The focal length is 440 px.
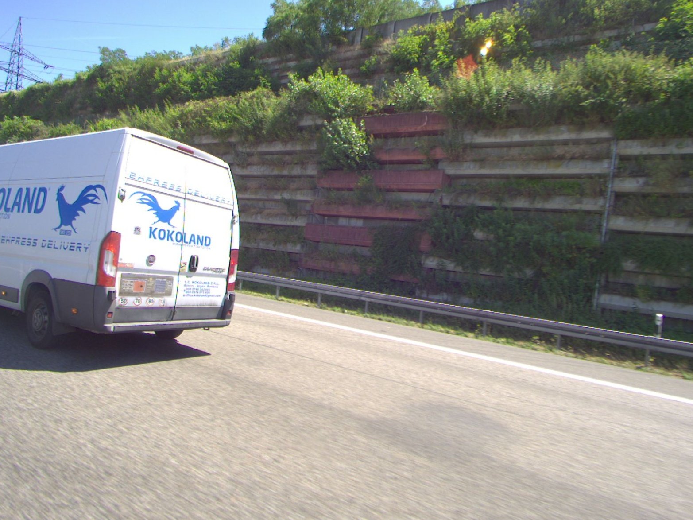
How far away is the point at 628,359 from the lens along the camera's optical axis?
11.6m

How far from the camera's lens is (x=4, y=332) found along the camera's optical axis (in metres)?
6.26

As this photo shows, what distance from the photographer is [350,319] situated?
13.1 meters

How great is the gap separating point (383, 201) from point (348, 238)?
2148mm

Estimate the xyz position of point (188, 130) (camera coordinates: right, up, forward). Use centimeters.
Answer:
(-163, 129, 456)

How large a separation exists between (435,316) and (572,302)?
14.5 feet

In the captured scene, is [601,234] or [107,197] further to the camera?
[601,234]

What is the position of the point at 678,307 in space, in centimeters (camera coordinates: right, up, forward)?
(974, -133, 1264)

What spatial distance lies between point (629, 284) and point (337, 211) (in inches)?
456

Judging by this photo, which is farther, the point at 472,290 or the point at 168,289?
the point at 472,290

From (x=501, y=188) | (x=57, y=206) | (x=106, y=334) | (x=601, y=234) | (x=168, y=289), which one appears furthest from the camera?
(x=501, y=188)

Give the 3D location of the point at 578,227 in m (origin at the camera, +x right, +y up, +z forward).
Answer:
(7.78, 1.04, 14.57)

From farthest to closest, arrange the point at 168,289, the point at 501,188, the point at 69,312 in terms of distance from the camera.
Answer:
the point at 501,188 → the point at 69,312 → the point at 168,289

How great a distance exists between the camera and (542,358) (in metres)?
10.1

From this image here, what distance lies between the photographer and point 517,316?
14.1m

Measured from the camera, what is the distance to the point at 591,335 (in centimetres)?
1097

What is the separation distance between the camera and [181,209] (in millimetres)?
4297

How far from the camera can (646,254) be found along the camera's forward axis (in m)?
13.2

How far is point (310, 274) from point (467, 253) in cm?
745

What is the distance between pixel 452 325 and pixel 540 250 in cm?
387

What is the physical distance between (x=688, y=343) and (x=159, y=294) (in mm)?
11302

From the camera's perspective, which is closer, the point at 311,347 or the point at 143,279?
the point at 143,279

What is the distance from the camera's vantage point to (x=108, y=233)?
4840 millimetres
